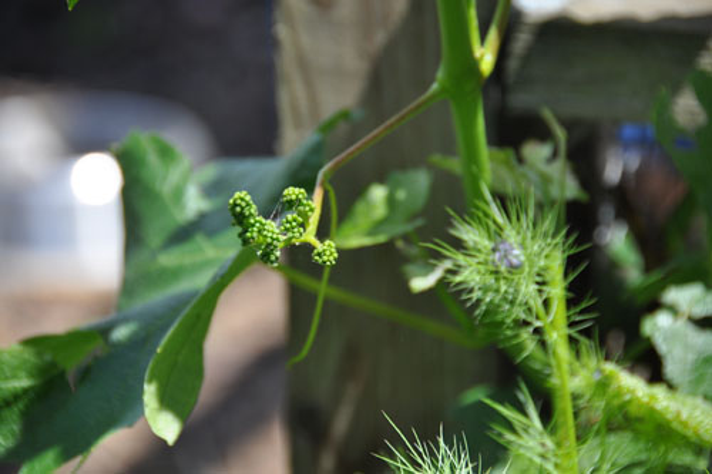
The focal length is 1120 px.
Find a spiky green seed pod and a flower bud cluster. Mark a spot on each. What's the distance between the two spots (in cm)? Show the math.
Spiky green seed pod: pixel (506, 262), depth ≈ 31.4 cm
Flower bud cluster: pixel (274, 231), depth ≈ 26.6 cm
Offset across the image ≈ 6.2 cm
Depth offset = 31.4 - 26.6 = 4.8 cm
Total distance = √(offset across the image² + depth offset²) = √(6.2² + 4.8²) = 7.8 cm
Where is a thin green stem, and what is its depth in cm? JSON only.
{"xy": [385, 312], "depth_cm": 38.2}
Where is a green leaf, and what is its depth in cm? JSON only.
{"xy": [184, 359], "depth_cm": 30.4}
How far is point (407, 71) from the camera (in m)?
0.438
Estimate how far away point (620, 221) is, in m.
0.547
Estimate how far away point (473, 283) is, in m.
0.316
